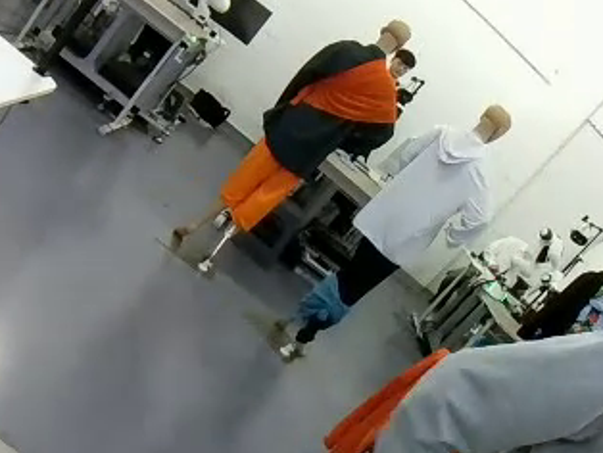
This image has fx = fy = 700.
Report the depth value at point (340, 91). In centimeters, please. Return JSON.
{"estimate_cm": 349.5}

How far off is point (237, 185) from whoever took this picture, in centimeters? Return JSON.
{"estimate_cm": 385.7}

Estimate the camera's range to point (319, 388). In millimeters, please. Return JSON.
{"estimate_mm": 3686}

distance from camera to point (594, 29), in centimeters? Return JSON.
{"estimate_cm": 571.6}

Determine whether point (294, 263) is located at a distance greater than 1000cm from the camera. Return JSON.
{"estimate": false}

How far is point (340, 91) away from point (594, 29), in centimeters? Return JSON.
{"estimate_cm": 344.2}

